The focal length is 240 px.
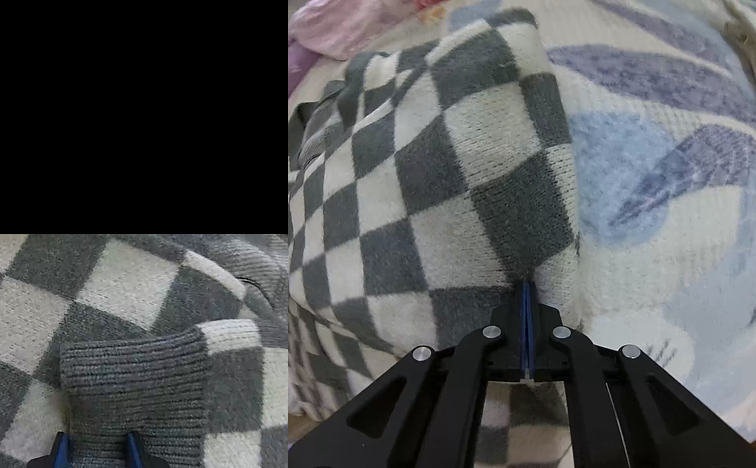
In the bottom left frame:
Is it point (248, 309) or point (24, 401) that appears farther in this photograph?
point (248, 309)

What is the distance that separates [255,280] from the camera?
162 millimetres

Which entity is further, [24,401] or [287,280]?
[287,280]

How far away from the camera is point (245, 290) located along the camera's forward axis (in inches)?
5.74

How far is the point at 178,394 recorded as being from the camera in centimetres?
11.3

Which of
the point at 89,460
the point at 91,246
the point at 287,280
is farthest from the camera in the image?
the point at 287,280

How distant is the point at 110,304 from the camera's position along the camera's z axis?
124 mm

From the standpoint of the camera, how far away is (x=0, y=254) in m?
0.117

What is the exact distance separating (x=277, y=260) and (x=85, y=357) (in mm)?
179

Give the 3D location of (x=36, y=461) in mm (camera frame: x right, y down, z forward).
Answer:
(-42, 44, 81)

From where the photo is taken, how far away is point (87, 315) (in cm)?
12.1

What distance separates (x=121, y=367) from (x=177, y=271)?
0.221 ft

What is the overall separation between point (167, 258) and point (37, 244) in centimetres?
7.7

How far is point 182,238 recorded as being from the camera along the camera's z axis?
0.150 meters

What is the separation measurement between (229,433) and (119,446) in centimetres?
5.8

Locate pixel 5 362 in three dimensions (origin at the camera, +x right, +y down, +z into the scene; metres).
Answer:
(-0.071, 0.004, 0.109)

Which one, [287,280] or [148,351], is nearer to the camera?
[148,351]

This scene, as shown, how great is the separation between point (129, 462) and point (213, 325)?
80 mm

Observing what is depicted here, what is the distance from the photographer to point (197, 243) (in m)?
0.151

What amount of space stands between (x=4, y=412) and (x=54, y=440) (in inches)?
1.27

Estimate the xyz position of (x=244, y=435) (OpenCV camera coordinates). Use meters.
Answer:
(0.057, 0.044, 0.118)

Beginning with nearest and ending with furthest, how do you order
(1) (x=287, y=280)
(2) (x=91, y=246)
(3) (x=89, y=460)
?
(3) (x=89, y=460), (2) (x=91, y=246), (1) (x=287, y=280)

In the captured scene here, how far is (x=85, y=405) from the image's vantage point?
0.105 meters
